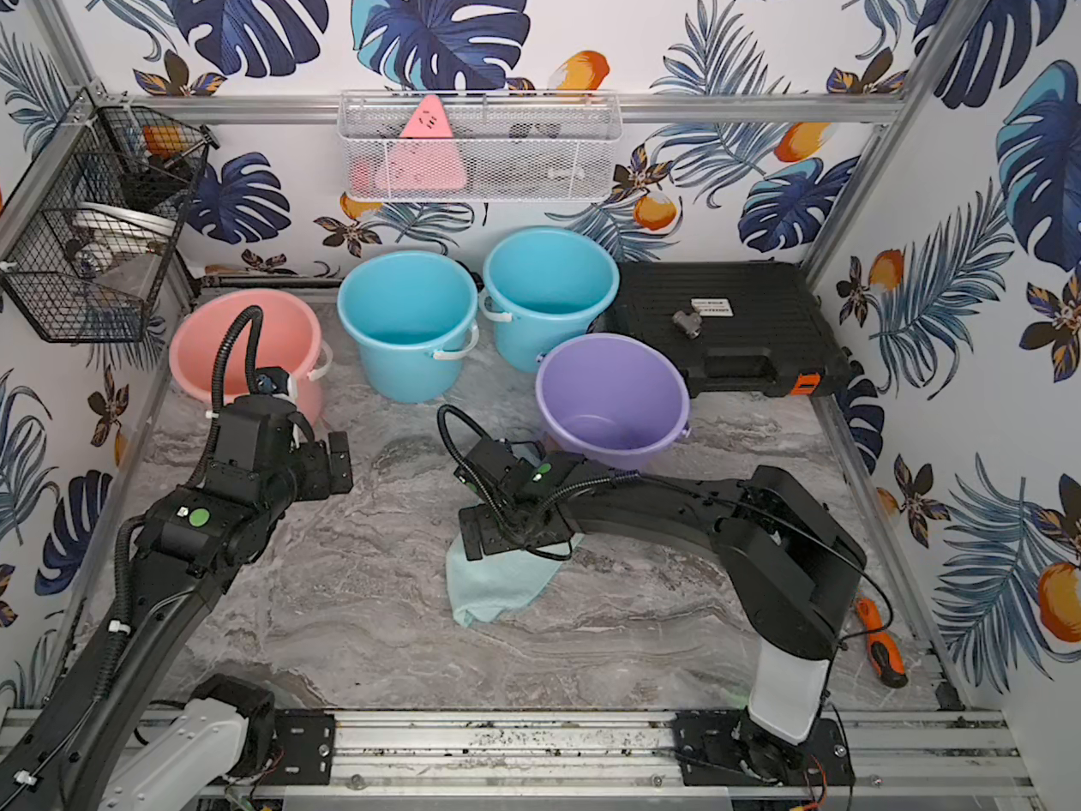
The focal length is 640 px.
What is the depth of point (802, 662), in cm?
50.6
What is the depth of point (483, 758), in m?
0.764
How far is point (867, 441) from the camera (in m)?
1.068
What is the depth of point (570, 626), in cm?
85.5
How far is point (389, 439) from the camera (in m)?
1.036
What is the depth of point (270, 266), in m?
1.281
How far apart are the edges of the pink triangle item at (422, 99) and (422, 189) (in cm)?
12.5
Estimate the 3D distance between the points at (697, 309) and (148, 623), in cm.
96.1
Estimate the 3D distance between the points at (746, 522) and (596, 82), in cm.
68.1
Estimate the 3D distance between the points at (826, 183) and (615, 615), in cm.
78.1
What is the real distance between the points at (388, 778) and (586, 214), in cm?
89.3
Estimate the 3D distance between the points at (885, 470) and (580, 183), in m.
0.671
